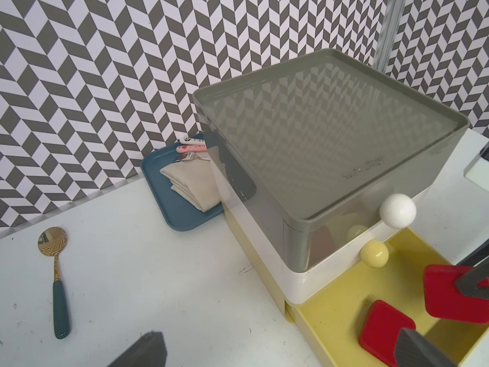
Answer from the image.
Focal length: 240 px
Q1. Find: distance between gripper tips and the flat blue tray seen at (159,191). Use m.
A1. 0.433

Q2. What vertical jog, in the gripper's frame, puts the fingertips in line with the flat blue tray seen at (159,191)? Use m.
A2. down: 0.118

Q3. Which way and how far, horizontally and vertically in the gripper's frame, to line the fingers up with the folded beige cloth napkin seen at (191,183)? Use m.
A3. left: 0.135 / down: 0.093

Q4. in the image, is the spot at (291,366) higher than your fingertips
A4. no

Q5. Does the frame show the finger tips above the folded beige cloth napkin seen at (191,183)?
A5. no

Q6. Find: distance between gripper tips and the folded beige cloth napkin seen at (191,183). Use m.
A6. 0.381

